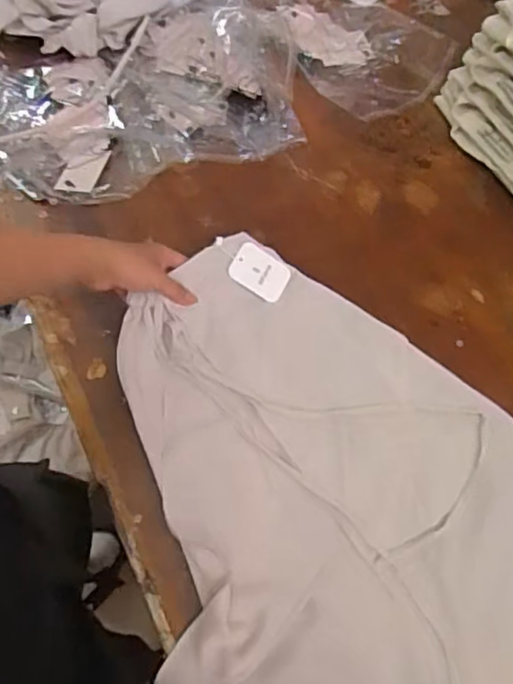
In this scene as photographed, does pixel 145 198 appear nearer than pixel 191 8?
Yes

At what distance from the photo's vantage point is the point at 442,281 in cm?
71.1

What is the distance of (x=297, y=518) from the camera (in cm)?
60.1

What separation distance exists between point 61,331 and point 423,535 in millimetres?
450

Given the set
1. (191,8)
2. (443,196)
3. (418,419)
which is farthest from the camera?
(191,8)

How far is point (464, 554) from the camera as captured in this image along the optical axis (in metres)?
0.56

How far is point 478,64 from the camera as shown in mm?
722

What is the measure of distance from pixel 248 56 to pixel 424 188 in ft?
1.07

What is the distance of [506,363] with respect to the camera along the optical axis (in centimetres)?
66.8

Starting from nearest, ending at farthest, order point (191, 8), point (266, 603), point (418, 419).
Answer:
point (266, 603) < point (418, 419) < point (191, 8)

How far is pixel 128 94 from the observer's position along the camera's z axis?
83.1 cm

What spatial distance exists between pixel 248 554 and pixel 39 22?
778 mm

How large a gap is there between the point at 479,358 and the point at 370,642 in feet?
1.06

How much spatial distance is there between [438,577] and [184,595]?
0.24 meters

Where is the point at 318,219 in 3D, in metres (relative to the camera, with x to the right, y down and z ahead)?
(0.083, -0.160, 0.758)

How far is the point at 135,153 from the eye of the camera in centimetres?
79.6

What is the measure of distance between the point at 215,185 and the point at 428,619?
0.56m

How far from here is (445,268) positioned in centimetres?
71.7

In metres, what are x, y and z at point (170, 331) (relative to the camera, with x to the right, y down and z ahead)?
(-0.094, -0.014, 0.683)

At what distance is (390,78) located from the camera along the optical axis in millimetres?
844

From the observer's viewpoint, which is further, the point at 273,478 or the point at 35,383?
the point at 35,383

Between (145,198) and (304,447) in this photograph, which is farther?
(145,198)

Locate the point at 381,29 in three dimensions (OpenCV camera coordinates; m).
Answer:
(0.177, -0.438, 0.796)
